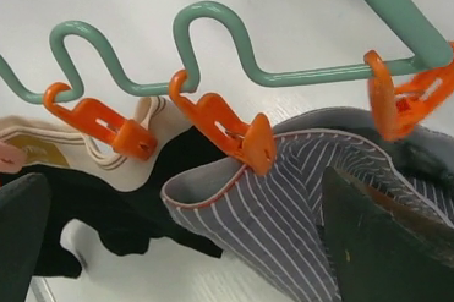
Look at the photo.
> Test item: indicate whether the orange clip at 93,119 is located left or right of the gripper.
Compared with the jaws, the orange clip at 93,119 is off to the left.
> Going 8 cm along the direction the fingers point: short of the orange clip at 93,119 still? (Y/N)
N.
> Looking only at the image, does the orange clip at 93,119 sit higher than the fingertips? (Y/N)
Y.
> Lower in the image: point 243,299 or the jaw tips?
Point 243,299 is lower in the image.
